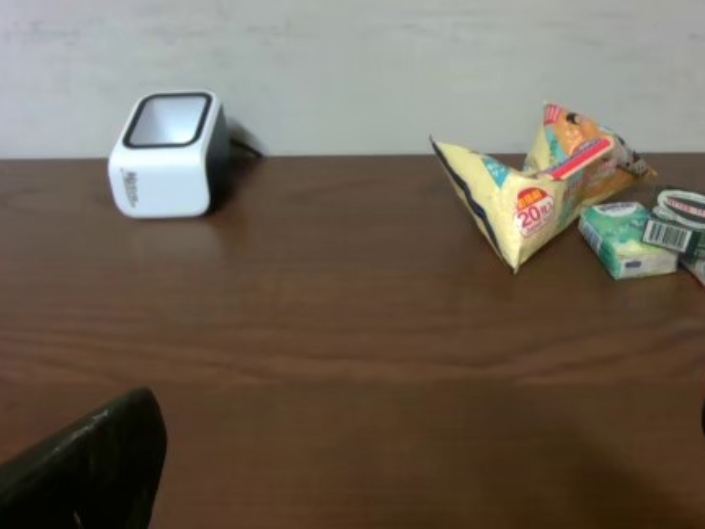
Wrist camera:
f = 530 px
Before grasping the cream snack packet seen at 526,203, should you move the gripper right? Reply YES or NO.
YES.
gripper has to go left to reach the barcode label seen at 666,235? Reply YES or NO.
NO.
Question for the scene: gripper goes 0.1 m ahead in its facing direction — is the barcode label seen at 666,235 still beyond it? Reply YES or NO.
YES.
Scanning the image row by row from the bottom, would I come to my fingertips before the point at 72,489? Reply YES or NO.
NO.
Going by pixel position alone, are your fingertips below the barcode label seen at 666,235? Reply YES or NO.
YES.
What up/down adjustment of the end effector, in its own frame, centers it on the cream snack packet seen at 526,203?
Shift 0.079 m down.
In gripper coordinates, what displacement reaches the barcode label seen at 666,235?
You'd move 0.181 m right, 0.094 m down and 0.286 m forward.
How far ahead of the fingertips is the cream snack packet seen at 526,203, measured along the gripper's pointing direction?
Still 0.314 m.
